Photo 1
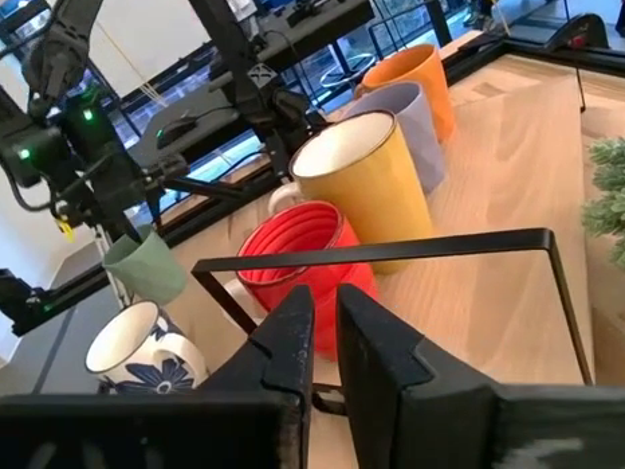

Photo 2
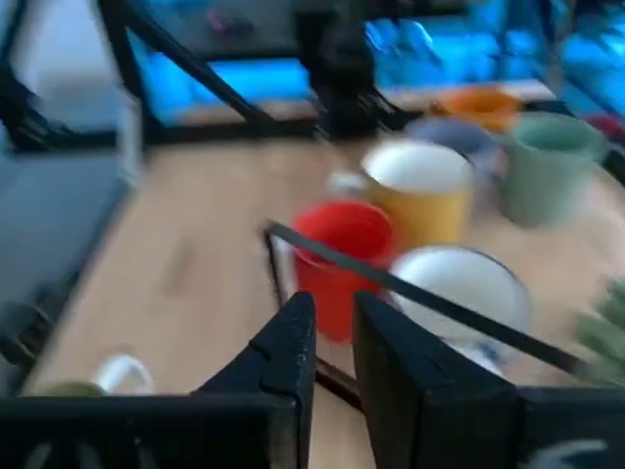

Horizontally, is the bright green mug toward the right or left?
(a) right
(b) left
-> a
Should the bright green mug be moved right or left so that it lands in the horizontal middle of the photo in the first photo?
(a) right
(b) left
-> a
